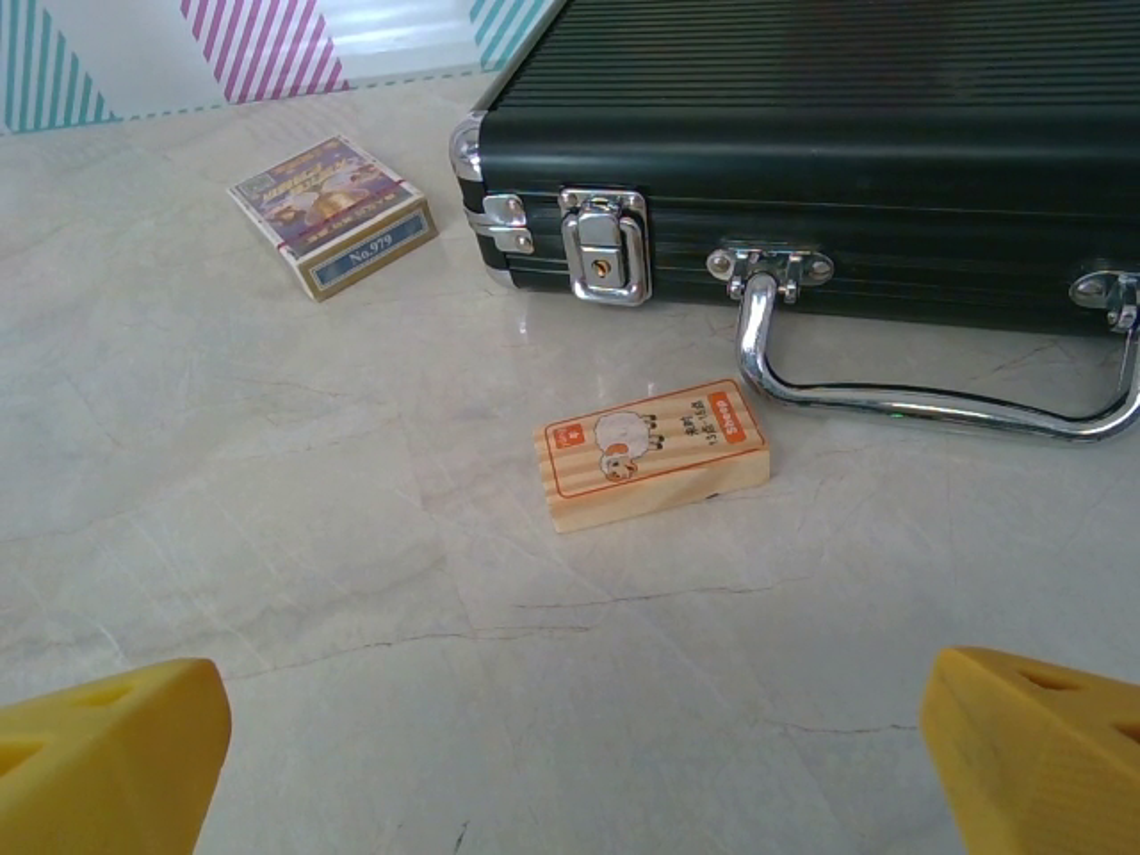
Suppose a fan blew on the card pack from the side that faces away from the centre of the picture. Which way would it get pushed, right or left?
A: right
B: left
A
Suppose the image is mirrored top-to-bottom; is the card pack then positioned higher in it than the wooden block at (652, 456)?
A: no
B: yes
A
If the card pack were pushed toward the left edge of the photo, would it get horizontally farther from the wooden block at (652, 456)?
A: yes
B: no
A
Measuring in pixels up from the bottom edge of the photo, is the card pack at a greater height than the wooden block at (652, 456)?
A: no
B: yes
B
